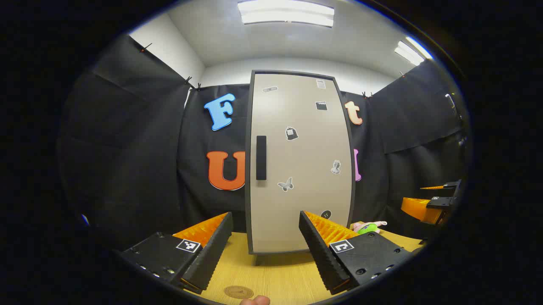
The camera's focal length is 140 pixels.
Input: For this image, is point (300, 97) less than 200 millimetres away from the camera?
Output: Nope
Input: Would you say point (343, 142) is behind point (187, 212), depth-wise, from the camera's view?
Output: Nope
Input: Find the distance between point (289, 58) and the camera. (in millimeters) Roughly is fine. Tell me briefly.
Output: About 1428 millimetres from the camera.
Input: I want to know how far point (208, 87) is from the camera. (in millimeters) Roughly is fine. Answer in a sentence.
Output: I'd estimate 1007 millimetres.
